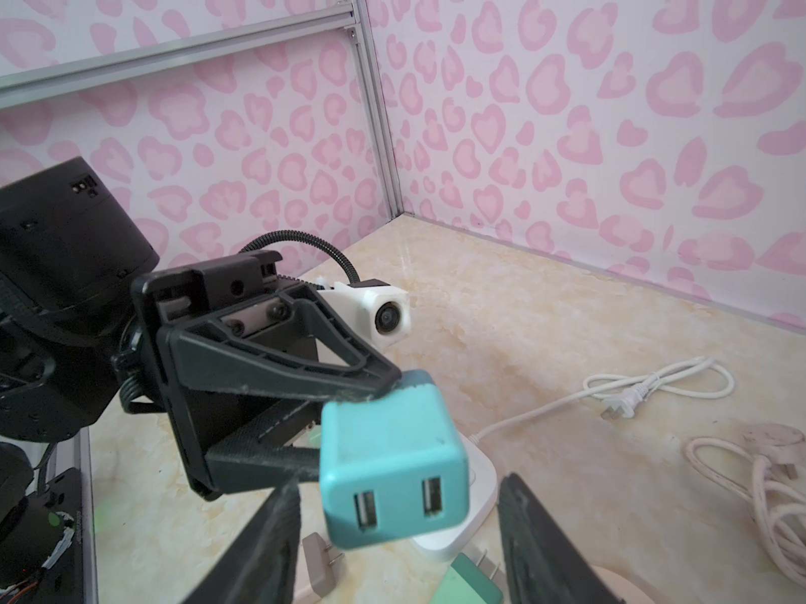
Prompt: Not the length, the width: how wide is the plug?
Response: about 4.0 cm

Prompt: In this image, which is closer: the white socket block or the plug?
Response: the plug

